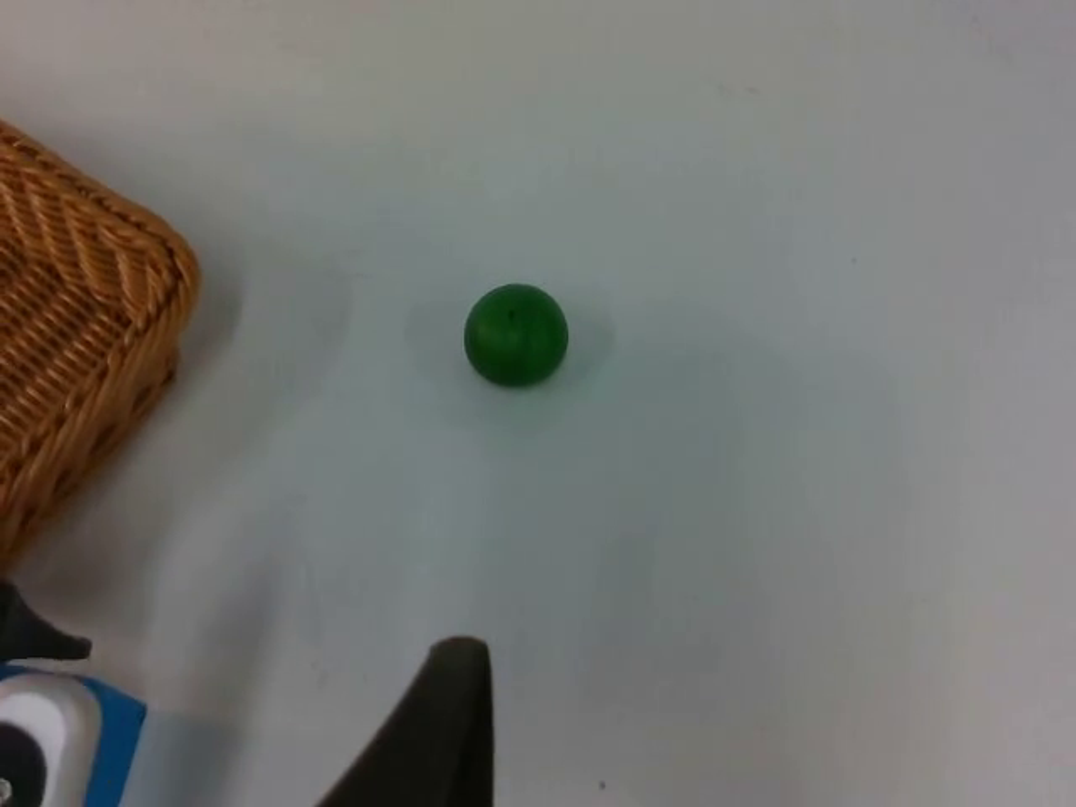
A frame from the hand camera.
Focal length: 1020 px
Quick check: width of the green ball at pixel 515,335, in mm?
43 mm
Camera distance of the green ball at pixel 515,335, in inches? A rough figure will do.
17 in
